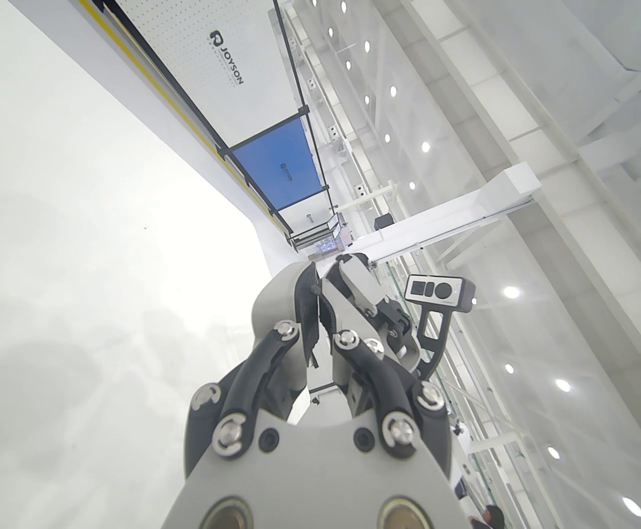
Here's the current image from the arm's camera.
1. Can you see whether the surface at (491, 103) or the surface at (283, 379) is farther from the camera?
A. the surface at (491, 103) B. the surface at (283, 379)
A
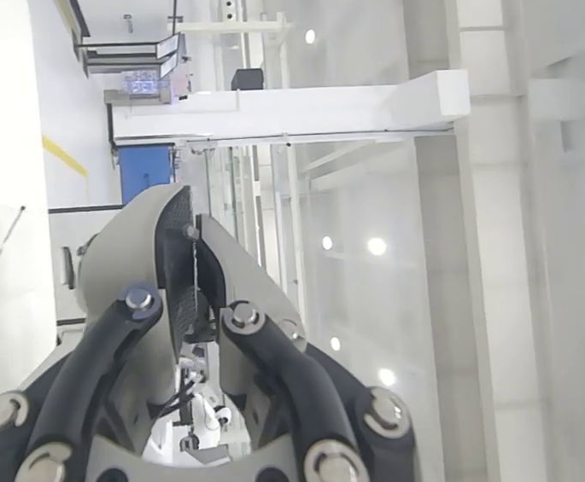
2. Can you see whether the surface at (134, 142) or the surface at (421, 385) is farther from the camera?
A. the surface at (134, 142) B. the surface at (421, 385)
B
